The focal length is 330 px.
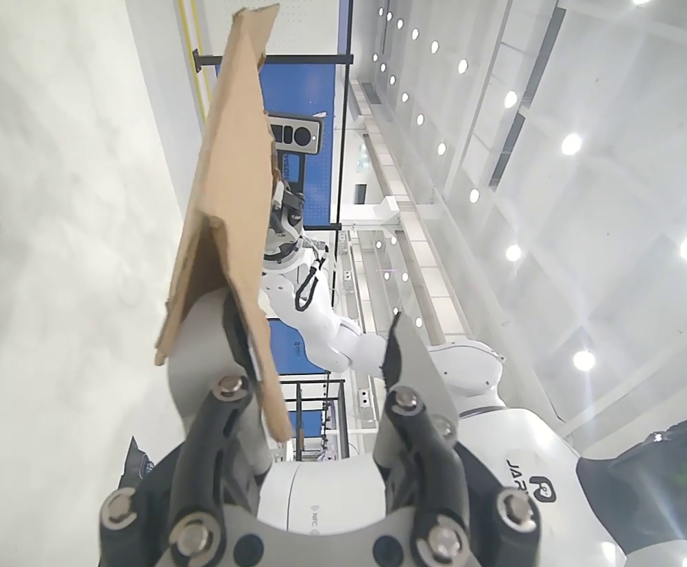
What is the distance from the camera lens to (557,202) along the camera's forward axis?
14.669 feet

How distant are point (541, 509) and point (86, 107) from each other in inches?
26.64

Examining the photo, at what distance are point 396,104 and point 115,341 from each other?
846.4cm

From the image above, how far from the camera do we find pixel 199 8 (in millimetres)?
2342

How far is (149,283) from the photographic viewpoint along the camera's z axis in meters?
0.467

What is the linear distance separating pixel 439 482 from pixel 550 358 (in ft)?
16.920

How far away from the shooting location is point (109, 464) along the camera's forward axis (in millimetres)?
329

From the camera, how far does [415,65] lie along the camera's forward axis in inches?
271.63

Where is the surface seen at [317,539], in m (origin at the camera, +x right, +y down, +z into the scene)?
(-0.005, 0.048, 0.056)

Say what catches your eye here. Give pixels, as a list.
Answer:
- cardboard [231,179]

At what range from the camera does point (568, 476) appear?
16.41 inches

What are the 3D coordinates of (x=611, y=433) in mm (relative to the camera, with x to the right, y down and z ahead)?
(3122, 1719, 3659)

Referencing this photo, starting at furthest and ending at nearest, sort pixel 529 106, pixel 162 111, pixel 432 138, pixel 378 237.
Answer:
1. pixel 378 237
2. pixel 432 138
3. pixel 529 106
4. pixel 162 111

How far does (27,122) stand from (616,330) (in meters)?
4.917

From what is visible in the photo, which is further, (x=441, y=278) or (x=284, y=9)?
(x=441, y=278)

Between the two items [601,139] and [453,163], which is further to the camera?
[453,163]

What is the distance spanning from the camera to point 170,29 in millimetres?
2077

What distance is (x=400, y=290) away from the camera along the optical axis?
6.968 metres
